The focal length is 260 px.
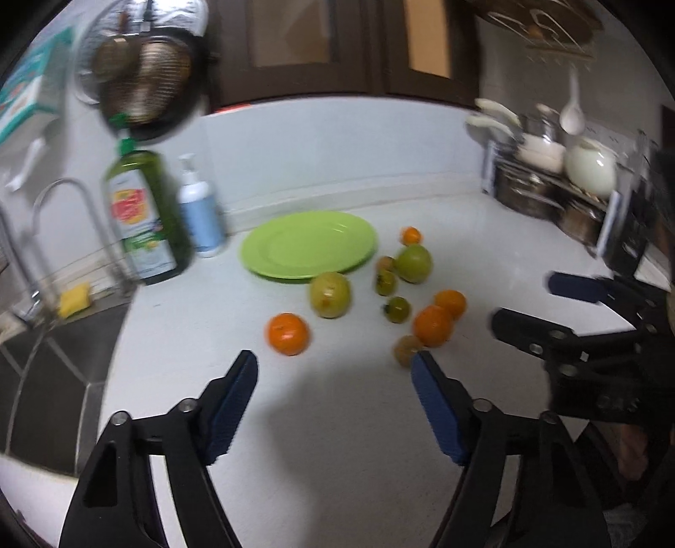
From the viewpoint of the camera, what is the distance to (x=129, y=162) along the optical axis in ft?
0.84

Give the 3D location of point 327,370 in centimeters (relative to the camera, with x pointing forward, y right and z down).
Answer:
(23.5, -0.7, 7.9)

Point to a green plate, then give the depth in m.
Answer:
(307, 244), 0.422 m

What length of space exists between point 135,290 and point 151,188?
0.19 meters

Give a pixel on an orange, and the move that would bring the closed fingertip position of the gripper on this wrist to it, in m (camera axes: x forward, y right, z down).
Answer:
[288,334], offset (0.104, -0.042, 0.010)

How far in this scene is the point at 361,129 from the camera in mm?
468

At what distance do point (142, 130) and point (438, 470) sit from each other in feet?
1.96

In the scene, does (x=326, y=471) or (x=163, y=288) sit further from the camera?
(x=163, y=288)

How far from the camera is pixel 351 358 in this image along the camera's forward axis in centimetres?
24.5

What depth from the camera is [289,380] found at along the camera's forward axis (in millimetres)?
228

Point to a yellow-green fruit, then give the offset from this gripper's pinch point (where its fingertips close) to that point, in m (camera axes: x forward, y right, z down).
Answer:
(330, 294), offset (0.133, -0.004, -0.027)

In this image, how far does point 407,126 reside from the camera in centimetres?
49.1

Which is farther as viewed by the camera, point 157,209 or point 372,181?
point 372,181

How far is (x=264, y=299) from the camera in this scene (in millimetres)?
324

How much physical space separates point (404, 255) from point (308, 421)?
223 mm

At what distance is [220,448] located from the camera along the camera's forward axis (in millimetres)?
64

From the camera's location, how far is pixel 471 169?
2.023ft

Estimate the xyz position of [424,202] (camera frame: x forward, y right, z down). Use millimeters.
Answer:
(574, 216, -200)

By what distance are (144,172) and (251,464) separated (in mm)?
388

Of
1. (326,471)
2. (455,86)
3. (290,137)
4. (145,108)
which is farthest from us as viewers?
(455,86)
